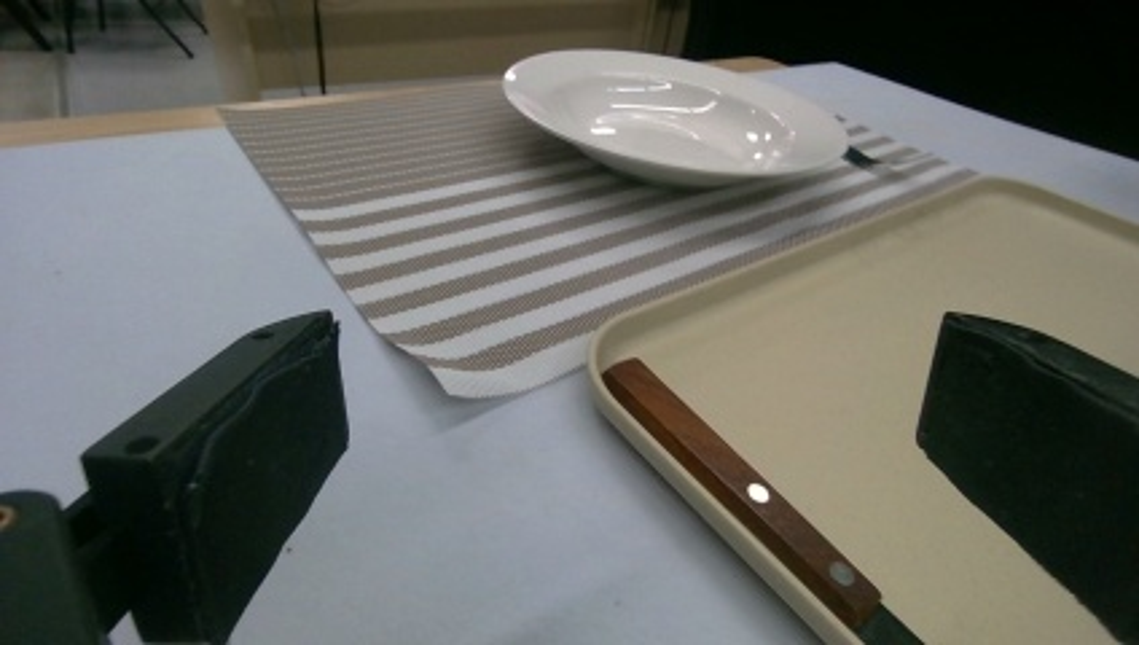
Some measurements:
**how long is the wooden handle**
9.6 cm

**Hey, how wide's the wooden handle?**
1.3 cm

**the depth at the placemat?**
27.3 cm

